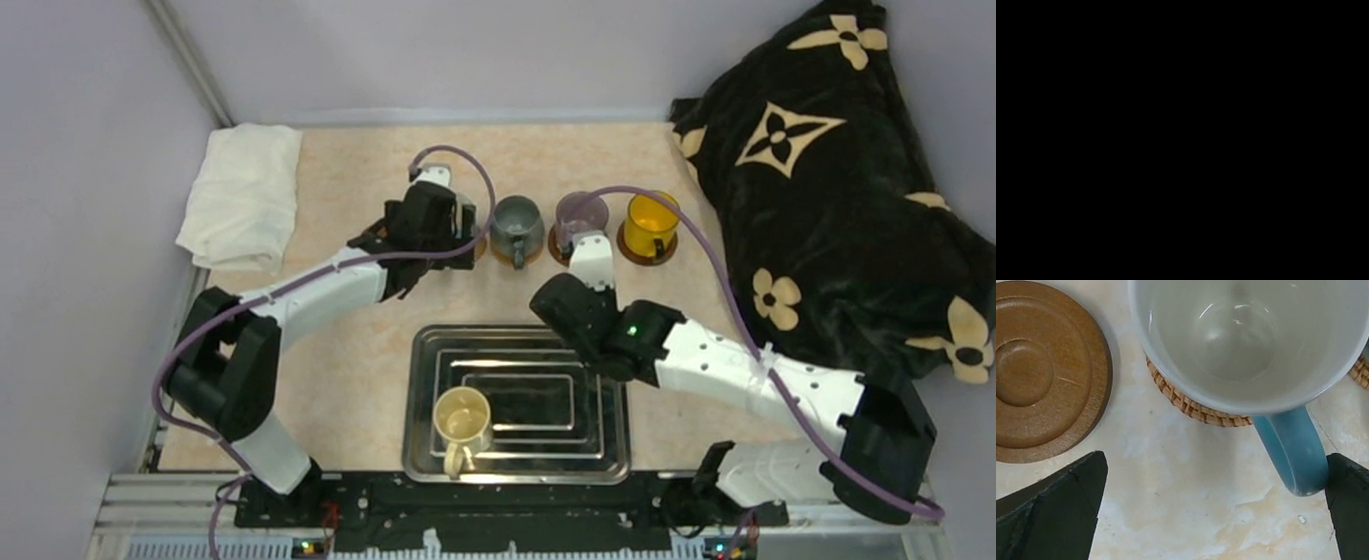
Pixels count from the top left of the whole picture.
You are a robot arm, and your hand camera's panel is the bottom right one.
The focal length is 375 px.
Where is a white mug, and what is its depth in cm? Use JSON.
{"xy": [1254, 300], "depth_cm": 20.7}
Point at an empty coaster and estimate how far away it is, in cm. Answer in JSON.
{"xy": [1019, 370], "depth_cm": 22.6}
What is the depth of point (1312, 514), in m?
0.231
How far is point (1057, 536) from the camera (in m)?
0.105
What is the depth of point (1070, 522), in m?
0.114
